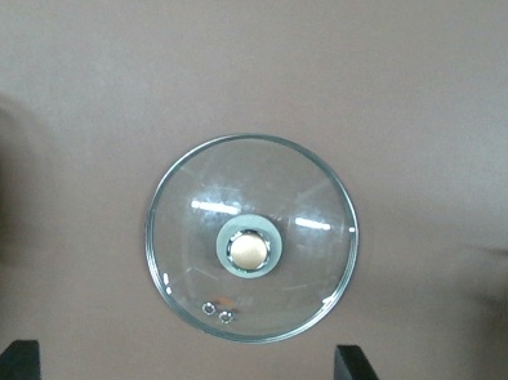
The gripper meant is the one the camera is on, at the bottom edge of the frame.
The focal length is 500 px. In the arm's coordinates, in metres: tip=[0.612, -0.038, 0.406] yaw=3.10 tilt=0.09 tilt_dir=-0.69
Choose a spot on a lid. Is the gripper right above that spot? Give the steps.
Lid: pixel (254, 228)
Where the gripper would land: (235, 230)
Offset right in the picture ≈ 0.020 m
Offset up in the picture ≈ 0.002 m
Picture right, in the arm's axes = (cos(yaw), sin(yaw)) = (cos(3.10), sin(3.10)) = (-0.999, 0.042)
Picture up, in the arm's axes = (-sin(yaw), cos(yaw)) = (-0.042, -0.999)
Move = offset right × picture right + offset up × picture up = 0.020 × (-0.999, 0.042) + 0.002 × (-0.042, -0.999) = (-0.020, -0.001) m
Goal = tip + move = (0.612, -0.038) + (-0.020, -0.001) = (0.592, -0.039) m
Distance to move = √((-0.020)² + (-0.001)²) = 0.02002 m
Lined up (within 0.02 m)? 0.02002 ≥ 0.02, so no
